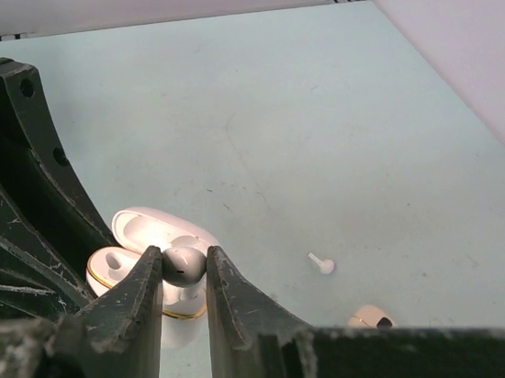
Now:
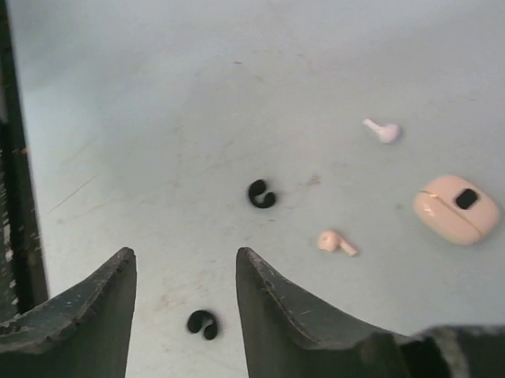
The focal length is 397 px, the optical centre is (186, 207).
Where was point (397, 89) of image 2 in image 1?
[329, 232]
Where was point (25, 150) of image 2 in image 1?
hidden
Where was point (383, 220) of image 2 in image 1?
hidden
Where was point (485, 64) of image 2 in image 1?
[385, 224]
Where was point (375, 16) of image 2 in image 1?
[313, 173]
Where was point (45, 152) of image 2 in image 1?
hidden
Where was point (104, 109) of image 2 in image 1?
hidden
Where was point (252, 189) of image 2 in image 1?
hidden
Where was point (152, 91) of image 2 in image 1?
[135, 201]
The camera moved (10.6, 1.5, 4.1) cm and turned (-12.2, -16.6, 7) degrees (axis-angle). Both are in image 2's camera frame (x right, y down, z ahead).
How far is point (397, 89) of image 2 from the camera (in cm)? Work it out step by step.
Same point in image 1: (329, 232)
Lens distortion: small
With the camera's turn undone = (329, 232) rotated by (12.2, 16.6, -7) degrees = (479, 114)
Shift in x = 479 - 397 = 82 px
Pixels from centre = 479 - 186 = 293 px
Depth = (focal length * move right - pixels from centre * move ahead) / shift = (397 * 10.6 - 293 * 4.1) / 82 = (4208.2 - 1201.3) / 82 = 3006.9 / 82 = 36.7 cm
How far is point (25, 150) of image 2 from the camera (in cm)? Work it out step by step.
Same point in image 1: hidden, so can't triangulate
Depth by eye: about 44.0 cm
